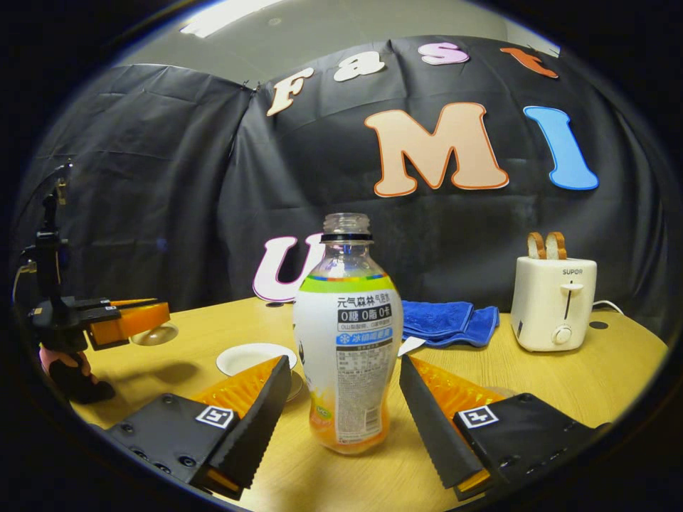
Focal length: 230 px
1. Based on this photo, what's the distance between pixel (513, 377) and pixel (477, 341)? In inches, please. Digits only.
5.0
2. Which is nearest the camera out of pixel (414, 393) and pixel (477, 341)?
pixel (414, 393)
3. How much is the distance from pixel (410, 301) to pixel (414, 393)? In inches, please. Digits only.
24.1
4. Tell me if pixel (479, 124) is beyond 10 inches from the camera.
Yes
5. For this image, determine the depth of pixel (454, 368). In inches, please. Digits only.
11.3
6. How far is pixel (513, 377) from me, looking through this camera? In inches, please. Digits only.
8.3
